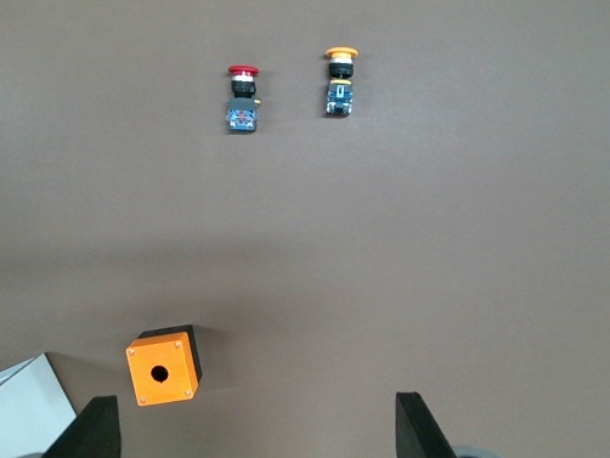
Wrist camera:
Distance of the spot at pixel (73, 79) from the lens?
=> approximately 58.9 cm
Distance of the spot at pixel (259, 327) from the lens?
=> approximately 63.6 cm
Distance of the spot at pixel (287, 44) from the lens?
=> approximately 58.9 cm
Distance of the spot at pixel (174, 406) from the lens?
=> approximately 64.8 cm
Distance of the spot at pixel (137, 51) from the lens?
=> approximately 58.6 cm
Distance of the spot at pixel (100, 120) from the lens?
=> approximately 59.7 cm
